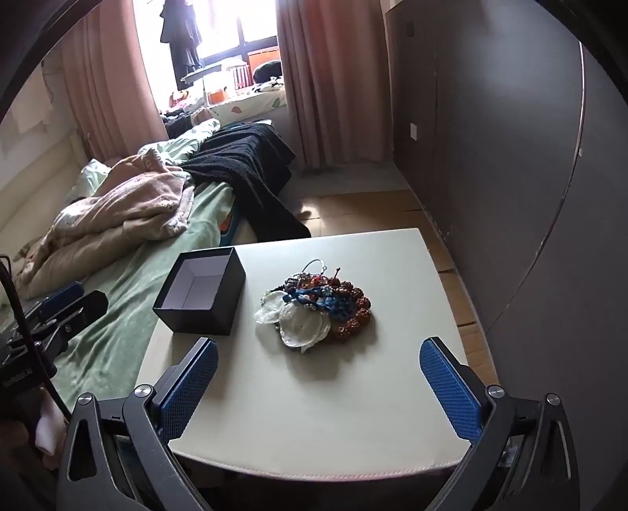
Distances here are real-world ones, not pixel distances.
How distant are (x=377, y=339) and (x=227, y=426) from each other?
0.20 meters

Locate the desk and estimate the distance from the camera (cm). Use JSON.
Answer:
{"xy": [353, 393], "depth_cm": 22.6}

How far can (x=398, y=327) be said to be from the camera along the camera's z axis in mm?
272

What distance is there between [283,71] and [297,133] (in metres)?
0.43

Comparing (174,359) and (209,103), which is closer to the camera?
(174,359)

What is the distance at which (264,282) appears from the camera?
1.167 ft

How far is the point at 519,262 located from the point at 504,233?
99 mm

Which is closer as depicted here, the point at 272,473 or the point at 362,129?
the point at 272,473

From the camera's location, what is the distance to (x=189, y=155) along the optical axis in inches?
36.43

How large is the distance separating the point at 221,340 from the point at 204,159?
0.68 meters

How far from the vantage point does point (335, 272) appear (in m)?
0.35

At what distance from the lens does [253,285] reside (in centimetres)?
35.3

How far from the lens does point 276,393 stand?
237 millimetres

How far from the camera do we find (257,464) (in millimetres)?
178

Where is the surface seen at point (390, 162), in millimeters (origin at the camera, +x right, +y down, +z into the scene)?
(527, -777, 1565)

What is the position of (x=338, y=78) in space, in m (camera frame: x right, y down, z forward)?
(0.124, -1.159, 1.115)

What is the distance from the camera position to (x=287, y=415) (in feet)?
0.71

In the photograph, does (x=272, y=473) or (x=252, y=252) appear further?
(x=252, y=252)
